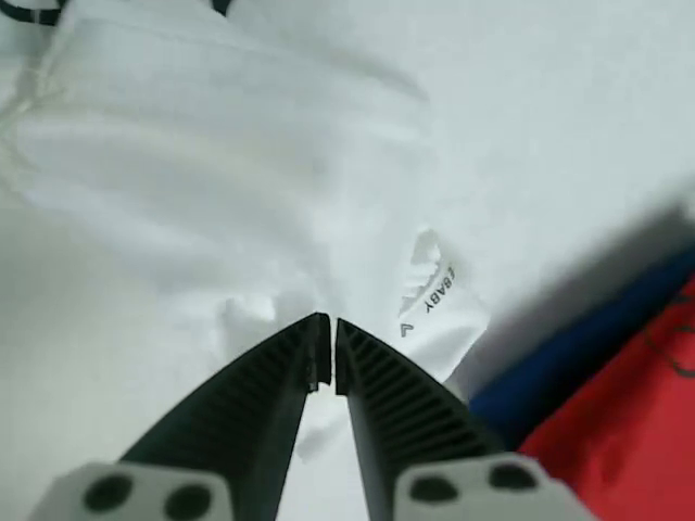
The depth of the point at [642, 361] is 16.4 cm.
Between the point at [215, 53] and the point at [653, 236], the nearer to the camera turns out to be the point at [215, 53].
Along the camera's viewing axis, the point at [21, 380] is 17.6 cm out.
